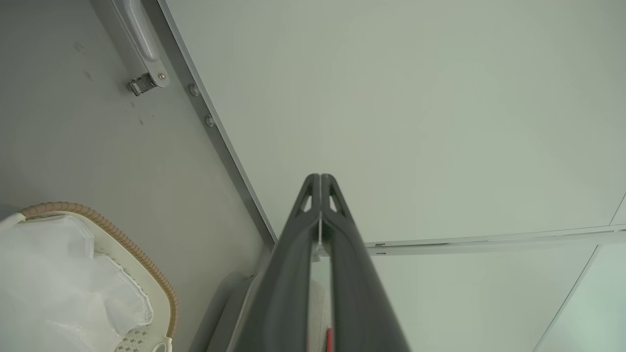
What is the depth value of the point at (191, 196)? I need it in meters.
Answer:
approx. 0.658 m
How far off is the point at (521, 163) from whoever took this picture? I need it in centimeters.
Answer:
approx. 59.2 cm
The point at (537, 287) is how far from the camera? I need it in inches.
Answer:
approx. 33.6 in
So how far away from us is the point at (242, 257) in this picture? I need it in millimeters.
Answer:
approx. 843 mm
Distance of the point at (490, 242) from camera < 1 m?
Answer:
yes
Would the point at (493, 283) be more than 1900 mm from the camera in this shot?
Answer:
no
